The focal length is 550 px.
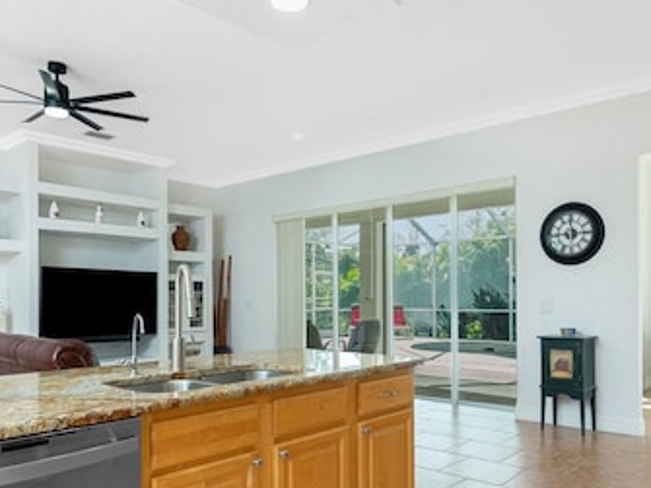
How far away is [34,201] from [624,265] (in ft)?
18.2

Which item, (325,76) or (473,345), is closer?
(325,76)

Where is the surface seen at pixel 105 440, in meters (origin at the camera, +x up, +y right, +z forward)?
(-0.52, -0.58, 1.41)

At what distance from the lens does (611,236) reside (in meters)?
4.62

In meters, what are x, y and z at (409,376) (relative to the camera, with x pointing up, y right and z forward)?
(-0.62, 0.39, 2.51)

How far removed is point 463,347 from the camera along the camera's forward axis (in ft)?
18.8

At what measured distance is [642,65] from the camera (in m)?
4.20

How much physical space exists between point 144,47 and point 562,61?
2.94 m

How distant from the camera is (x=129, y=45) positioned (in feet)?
12.5

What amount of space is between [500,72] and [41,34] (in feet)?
10.4

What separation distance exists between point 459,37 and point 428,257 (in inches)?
110

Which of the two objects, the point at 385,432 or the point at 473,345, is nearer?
the point at 385,432

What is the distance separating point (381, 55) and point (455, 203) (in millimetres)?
2219

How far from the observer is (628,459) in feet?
12.1

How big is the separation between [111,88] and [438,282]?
144 inches

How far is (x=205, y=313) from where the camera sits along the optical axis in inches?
290

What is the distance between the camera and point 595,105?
478 centimetres

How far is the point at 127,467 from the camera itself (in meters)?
1.45

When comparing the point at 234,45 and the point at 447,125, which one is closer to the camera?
the point at 234,45

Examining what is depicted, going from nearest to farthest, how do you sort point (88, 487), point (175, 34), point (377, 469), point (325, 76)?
point (88, 487) < point (377, 469) < point (175, 34) < point (325, 76)

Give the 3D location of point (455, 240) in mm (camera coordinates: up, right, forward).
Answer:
(19, 1380, 5822)

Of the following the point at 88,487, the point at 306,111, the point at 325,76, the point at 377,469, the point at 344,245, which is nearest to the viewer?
the point at 88,487

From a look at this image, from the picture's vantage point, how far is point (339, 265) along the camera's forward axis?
6.99 m
